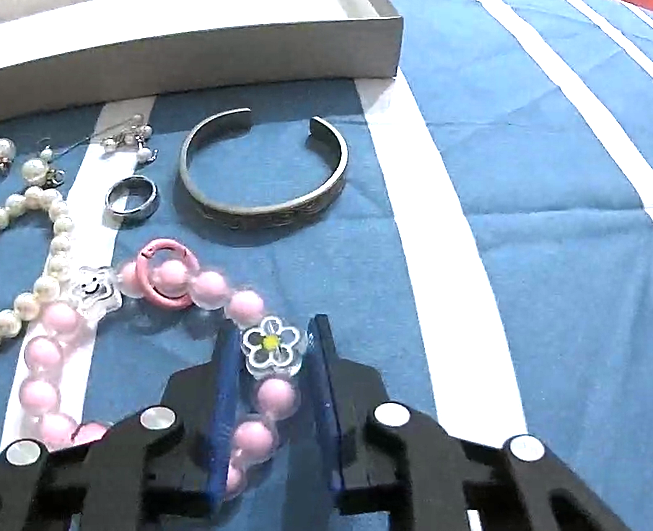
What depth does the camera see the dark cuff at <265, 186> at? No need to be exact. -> 171 millimeters.
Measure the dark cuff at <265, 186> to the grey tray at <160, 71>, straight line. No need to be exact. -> 88 millimeters.
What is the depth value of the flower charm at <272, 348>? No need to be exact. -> 120 millimeters.
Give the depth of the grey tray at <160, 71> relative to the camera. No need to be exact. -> 193 millimeters.
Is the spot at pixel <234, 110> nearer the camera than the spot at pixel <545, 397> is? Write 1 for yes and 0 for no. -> 0
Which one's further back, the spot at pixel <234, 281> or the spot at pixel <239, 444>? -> The spot at pixel <234, 281>.
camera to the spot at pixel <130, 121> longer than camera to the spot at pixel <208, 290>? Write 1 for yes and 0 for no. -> 1
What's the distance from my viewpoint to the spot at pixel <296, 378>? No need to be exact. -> 122 millimeters.
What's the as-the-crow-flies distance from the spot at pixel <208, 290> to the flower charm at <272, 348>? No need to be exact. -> 28 millimeters.
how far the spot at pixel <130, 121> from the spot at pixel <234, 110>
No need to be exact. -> 54 millimeters.
